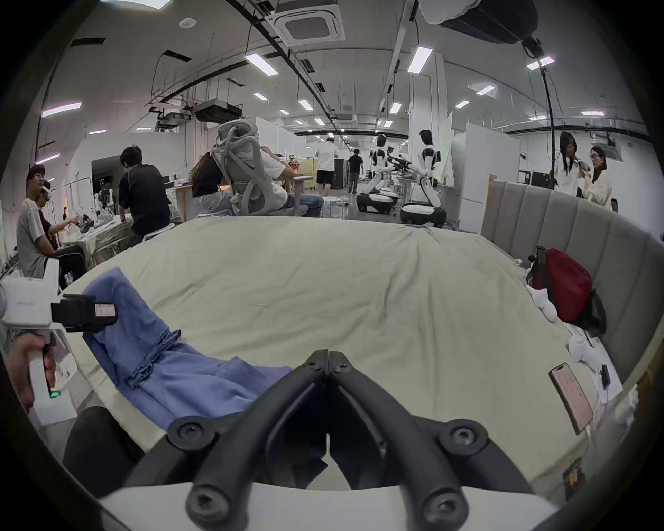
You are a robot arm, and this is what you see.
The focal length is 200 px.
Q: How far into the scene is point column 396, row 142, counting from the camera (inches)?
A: About 240.0 in
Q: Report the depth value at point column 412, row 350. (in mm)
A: About 294 mm
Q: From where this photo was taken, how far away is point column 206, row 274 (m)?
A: About 0.498 m
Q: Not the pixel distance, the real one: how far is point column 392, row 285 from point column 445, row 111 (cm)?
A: About 630.9 cm
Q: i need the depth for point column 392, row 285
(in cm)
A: About 47.4 cm
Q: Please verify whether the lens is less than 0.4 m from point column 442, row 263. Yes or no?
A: No
